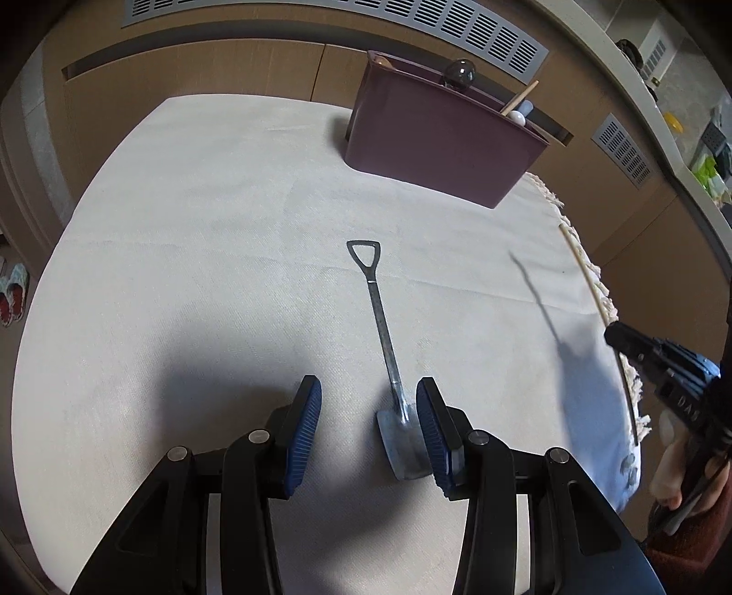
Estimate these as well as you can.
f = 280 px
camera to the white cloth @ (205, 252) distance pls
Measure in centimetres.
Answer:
I'd say 15.5 cm.
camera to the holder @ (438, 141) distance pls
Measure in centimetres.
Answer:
I'd say 20.9 cm.
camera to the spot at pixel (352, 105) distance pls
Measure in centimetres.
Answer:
I'd say 31.6 cm.
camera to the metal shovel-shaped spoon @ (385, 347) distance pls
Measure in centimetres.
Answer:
I'd say 16.1 cm.
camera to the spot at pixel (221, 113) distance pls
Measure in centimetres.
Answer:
I'd say 23.6 cm.
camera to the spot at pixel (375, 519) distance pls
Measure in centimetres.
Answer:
I'd say 11.2 cm.
